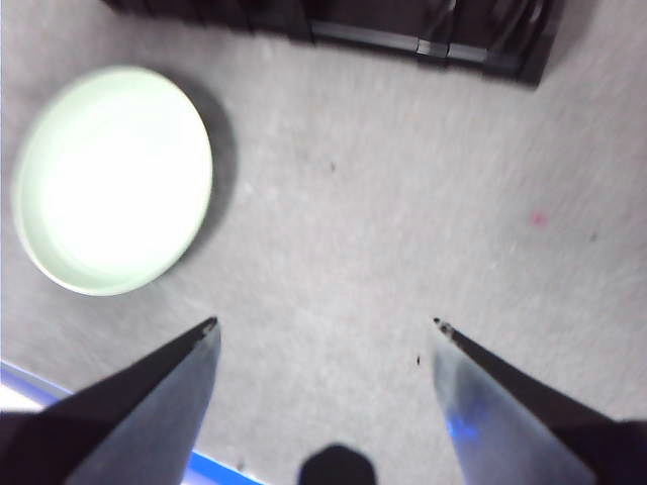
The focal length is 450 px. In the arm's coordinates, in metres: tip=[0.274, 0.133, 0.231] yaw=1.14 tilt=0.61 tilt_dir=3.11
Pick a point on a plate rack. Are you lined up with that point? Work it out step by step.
Plate rack: at (425, 34)
Going straight down, the gripper lands at: (404, 327)
Offset right in the picture ~ 0.022 m
Offset up in the picture ~ 0.220 m
Picture right, in the arm's axes = (cos(yaw), sin(yaw)) = (cos(1.14), sin(1.14)) = (0.418, 0.909)
Picture up, in the arm's axes = (-sin(yaw), cos(yaw)) = (-0.909, 0.418)
Move = offset right * picture right + offset up * picture up = 0.022 * (0.418, 0.909) + 0.220 * (-0.909, 0.418) = (-0.191, 0.112) m
Target = tip + move = (0.274, 0.133) + (-0.191, 0.112) = (0.083, 0.245) m
Length of the move = sqrt((-0.191)**2 + 0.112**2) = 0.221 m
Lined up (within 0.02 m)? 0.221 >= 0.02, so no
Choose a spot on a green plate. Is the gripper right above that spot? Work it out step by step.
Green plate: at (112, 177)
Going straight down, the gripper lands at: (404, 327)
Offset right in the picture ~ -0.263 m
Offset up in the picture ~ 0.133 m
Picture right, in the arm's axes = (cos(yaw), sin(yaw)) = (cos(1.14), sin(1.14)) = (0.418, 0.909)
Picture up, in the arm's axes = (-sin(yaw), cos(yaw)) = (-0.909, 0.418)
Move = offset right * picture right + offset up * picture up = -0.263 * (0.418, 0.909) + 0.133 * (-0.909, 0.418) = (-0.231, -0.183) m
Target = tip + move = (0.274, 0.133) + (-0.231, -0.183) = (0.043, -0.050) m
Length of the move = sqrt((-0.231)**2 + (-0.183)**2) = 0.295 m
Lined up (within 0.02 m)? 0.295 >= 0.02, so no
